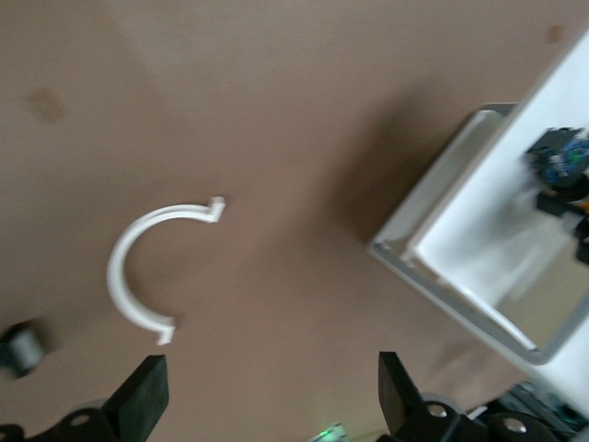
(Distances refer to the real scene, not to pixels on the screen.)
* **direct distance the spot at pixel (47, 211)–the spot at pixel (389, 270):** 46.7 centimeters
* **direct distance the spot at pixel (225, 360)–the spot at pixel (355, 153):** 34.7 centimeters
* **direct distance the spot at pixel (400, 110)–the spot at pixel (388, 56):** 7.1 centimeters
* **distance from camera to the spot at pixel (191, 54):** 37.8 centimeters
* **the spot at pixel (389, 270)/the spot at pixel (355, 153) farther from lens:** the spot at pixel (389, 270)
* **the spot at pixel (400, 110) camera distance:** 48.9 centimeters
